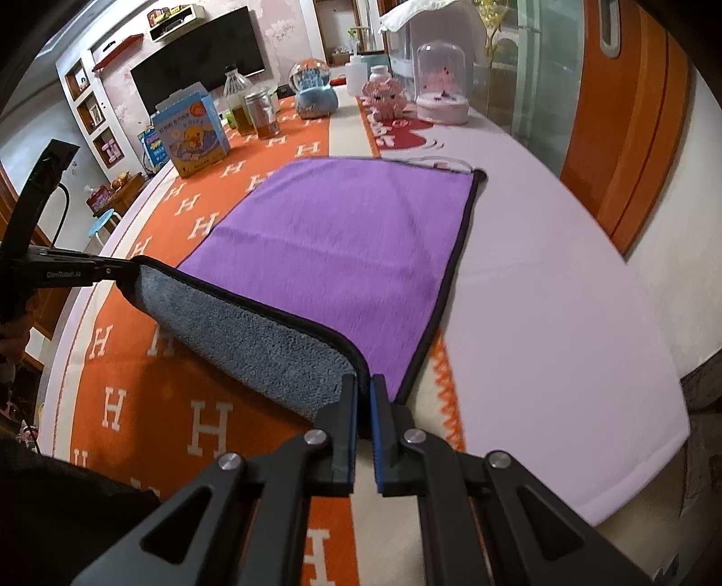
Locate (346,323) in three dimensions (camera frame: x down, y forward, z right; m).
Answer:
(0.010, 0.204, -0.012)

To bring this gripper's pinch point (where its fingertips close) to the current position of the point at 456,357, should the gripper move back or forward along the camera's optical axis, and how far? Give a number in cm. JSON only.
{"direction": "forward", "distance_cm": 5.5}

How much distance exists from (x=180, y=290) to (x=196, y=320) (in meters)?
0.037

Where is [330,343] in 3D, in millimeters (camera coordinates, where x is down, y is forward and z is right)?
(17, 139, -16)

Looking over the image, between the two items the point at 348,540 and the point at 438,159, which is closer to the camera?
the point at 348,540

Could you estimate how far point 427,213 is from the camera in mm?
264

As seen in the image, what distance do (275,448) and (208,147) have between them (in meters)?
0.581

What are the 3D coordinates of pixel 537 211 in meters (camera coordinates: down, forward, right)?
(-0.115, 0.259, 0.204)

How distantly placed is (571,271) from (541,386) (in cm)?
12.7

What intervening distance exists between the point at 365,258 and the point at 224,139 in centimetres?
50.6

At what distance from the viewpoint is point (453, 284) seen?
0.715 feet

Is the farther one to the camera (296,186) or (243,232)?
(296,186)

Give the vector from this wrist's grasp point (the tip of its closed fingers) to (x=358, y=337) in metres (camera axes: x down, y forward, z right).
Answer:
(-0.017, 0.068, -0.004)

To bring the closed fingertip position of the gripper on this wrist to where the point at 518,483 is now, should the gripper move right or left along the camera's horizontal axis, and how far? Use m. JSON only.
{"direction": "right", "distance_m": 0.037}

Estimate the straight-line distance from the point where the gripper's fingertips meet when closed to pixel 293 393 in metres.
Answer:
0.037

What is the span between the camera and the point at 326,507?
139mm

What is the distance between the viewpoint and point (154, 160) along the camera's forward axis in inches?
66.30

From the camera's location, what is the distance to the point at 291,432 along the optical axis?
0.557ft

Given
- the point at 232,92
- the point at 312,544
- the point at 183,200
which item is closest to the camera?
the point at 312,544

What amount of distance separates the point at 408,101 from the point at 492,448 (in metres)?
0.679

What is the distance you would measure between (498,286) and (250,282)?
220 millimetres

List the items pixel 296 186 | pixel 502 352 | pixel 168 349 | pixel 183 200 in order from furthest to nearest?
pixel 183 200, pixel 296 186, pixel 168 349, pixel 502 352

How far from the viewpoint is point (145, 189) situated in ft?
1.708

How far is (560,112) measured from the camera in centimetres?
35.8

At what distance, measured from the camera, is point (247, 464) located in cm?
6.4

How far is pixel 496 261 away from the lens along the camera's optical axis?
0.742 ft
